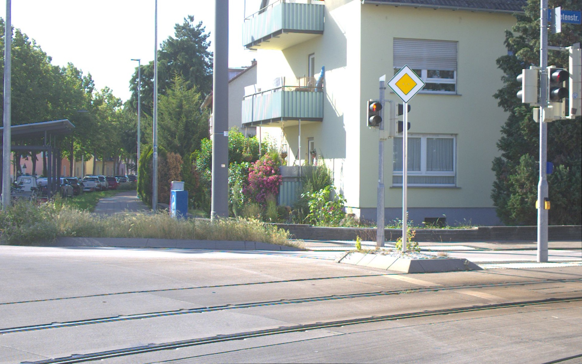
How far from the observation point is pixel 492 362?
8239mm

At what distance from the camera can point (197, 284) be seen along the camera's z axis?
493 inches

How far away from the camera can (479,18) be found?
101 feet

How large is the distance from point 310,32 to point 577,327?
77.2 ft

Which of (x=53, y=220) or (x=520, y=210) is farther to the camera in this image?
(x=520, y=210)

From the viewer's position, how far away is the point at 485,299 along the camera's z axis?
39.1 feet

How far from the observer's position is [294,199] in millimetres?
32596

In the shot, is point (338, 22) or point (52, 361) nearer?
point (52, 361)

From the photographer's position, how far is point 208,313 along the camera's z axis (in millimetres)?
10500

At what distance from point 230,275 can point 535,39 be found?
16.6 meters

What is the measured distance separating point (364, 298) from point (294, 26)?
70.8 ft

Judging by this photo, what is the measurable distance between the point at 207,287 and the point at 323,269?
9.41 feet

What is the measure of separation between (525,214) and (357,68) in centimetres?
712

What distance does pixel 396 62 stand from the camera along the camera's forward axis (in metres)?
30.1

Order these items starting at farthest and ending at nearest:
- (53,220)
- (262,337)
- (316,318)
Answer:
(53,220) → (316,318) → (262,337)

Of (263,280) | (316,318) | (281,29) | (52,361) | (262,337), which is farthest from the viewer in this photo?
(281,29)

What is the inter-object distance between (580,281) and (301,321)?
565cm

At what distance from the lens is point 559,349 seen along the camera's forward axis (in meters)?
8.78

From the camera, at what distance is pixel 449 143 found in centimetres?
3087

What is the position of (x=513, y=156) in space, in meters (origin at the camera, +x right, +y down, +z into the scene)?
(6.76, -0.64, 31.30)

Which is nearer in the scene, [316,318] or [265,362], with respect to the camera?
[265,362]

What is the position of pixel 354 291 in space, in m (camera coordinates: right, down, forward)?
(0.80, 1.36, 12.59)

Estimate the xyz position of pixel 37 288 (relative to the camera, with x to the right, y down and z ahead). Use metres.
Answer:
(-2.90, 1.26, 11.96)
